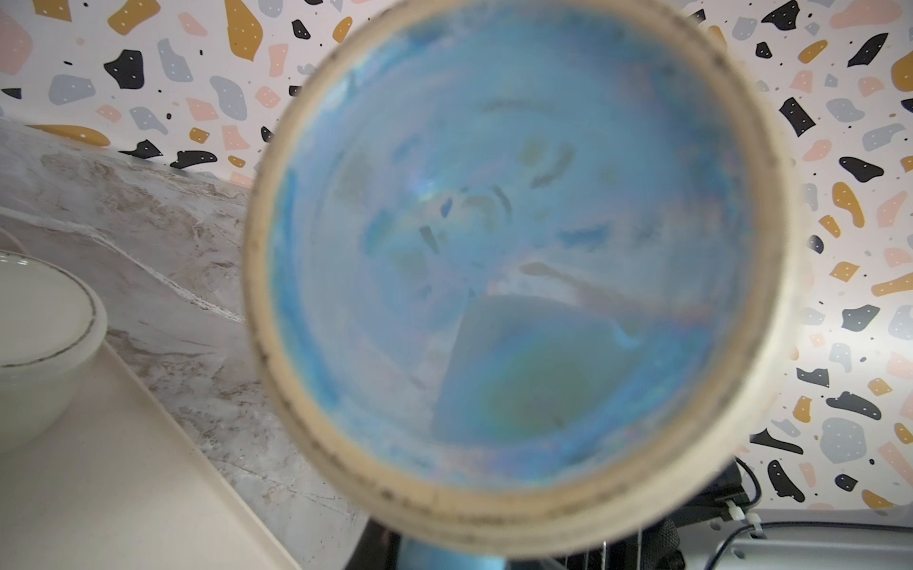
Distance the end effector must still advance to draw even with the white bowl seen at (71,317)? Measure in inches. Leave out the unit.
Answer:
3.6
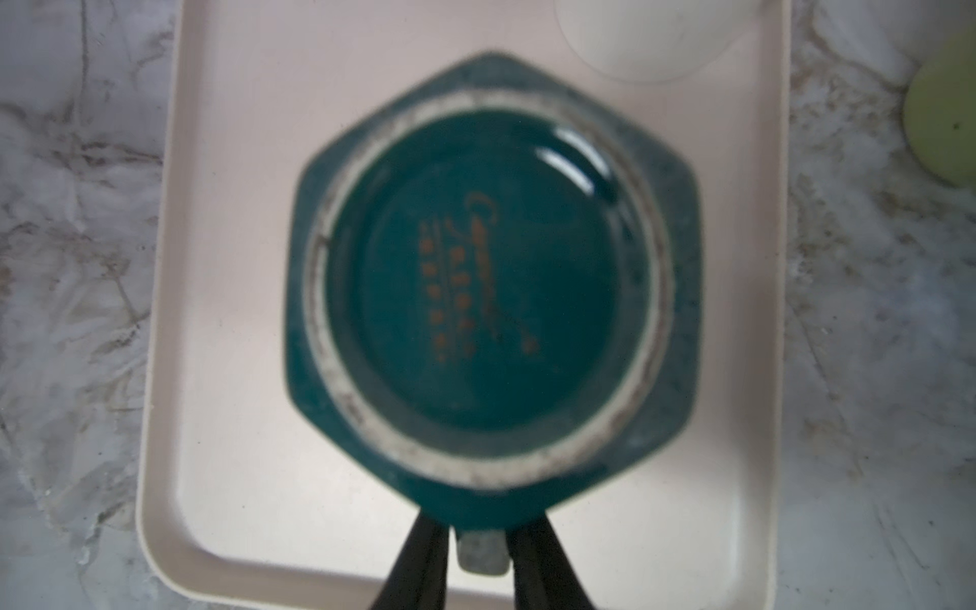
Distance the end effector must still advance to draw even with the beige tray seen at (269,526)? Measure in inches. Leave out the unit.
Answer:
1.5
